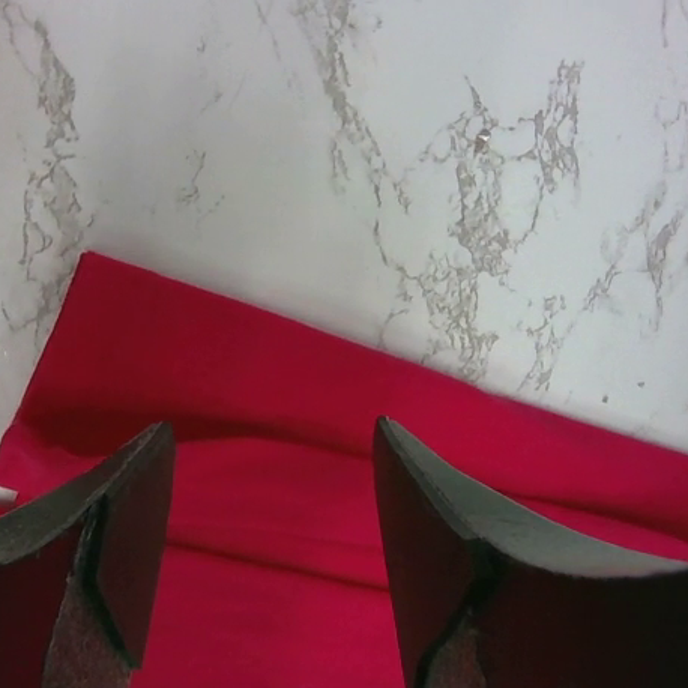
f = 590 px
Query: Let me know the depth of the red cloth @ (274,622).
A: 23.5 cm
B: 33.9 cm
C: 49.0 cm
D: 70.9 cm
Result: A
